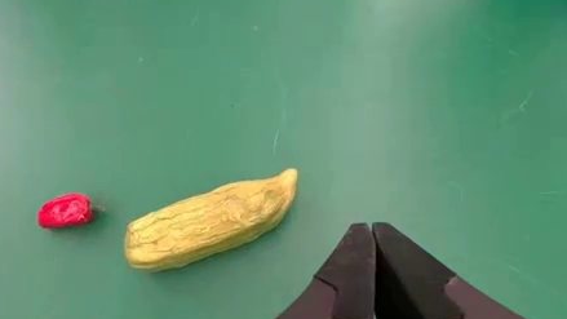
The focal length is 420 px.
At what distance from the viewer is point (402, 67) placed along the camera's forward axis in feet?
1.273

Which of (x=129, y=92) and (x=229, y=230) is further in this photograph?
(x=129, y=92)

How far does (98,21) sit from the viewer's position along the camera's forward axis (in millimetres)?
416

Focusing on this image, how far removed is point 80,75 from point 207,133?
0.129 metres

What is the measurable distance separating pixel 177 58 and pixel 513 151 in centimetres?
31.4

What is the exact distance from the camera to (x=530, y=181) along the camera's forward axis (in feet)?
1.119

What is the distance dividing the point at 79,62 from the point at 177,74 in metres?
0.089

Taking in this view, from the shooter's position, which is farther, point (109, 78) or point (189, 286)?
point (109, 78)

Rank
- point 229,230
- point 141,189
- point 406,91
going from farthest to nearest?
point 406,91 → point 141,189 → point 229,230

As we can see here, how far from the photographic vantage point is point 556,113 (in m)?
0.366

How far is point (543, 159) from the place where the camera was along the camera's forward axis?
1.144ft

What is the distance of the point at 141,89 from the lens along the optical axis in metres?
0.384

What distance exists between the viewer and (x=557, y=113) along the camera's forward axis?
366 millimetres

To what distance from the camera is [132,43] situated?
40.4 cm

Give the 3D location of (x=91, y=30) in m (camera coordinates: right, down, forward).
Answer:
(-0.177, -0.120, 0.412)

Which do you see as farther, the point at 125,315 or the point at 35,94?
the point at 35,94

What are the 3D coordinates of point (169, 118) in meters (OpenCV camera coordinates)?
(-0.096, -0.035, 0.372)

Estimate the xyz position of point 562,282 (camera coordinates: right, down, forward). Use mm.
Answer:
(222, 97, 308)

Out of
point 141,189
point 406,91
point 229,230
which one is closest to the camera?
point 229,230

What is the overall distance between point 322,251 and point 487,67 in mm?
238

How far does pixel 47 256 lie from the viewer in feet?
1.077

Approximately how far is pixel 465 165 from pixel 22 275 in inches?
14.12

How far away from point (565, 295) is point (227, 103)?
0.319 meters
